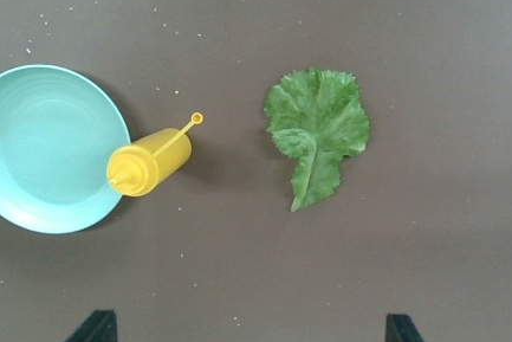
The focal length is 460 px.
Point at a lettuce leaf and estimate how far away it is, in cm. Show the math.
Pixel: (318, 128)
Endpoints: (301, 71), (336, 187)
Size in the image = sqrt((336 - 301)**2 + (187 - 71)**2) = 121 px
Actual size ~ 14.3 cm
Distance = focal length * actual size / size in the image = 460 * 14.3 / 121 = 54.4 cm
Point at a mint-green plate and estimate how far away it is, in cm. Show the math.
Pixel: (41, 130)
Endpoints: (30, 229), (57, 67)
Size in the image = sqrt((57 - 30)**2 + (229 - 67)**2) = 164 px
Actual size ~ 19.7 cm
Distance = focal length * actual size / size in the image = 460 * 19.7 / 164 = 55.3 cm
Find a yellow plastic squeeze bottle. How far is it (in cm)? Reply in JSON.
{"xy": [138, 166], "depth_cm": 39.7}
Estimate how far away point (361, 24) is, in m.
0.523
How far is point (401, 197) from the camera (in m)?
0.558
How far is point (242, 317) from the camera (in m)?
0.589
